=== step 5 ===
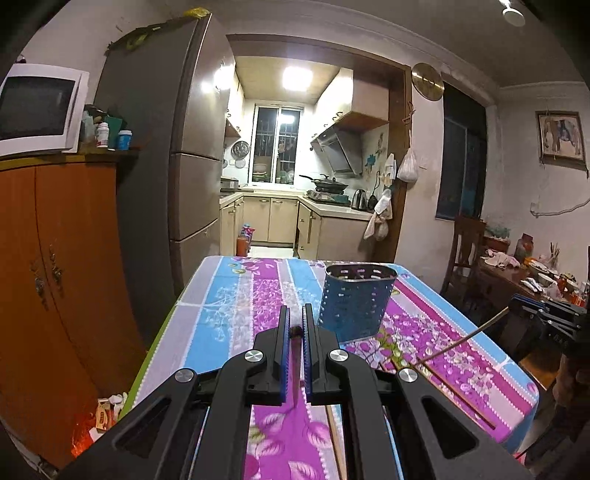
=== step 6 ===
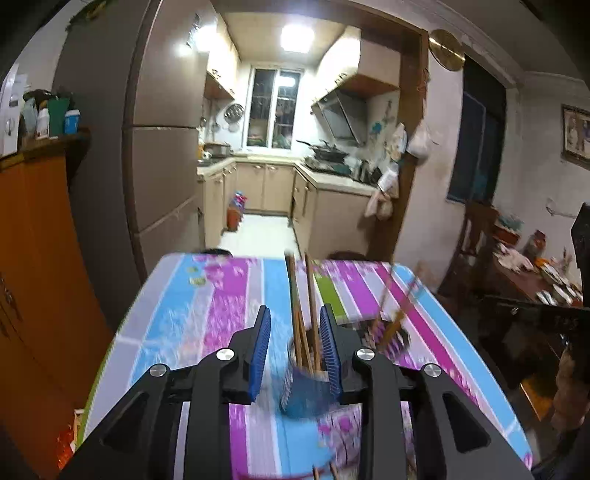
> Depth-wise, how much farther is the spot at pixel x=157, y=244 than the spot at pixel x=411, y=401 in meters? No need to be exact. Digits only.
0.7
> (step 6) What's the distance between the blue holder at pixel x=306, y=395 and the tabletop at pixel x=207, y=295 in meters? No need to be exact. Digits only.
0.3
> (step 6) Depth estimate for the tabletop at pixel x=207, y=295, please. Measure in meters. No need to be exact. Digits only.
0.5
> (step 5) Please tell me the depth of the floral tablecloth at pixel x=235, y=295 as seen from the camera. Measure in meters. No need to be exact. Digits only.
0.6
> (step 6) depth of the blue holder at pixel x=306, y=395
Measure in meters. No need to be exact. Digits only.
0.2
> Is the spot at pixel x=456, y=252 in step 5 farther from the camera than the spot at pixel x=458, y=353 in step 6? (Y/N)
Y
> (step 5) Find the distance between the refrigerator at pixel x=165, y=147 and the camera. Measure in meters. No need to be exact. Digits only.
0.7
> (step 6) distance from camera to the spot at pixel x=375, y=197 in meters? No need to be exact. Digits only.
1.5
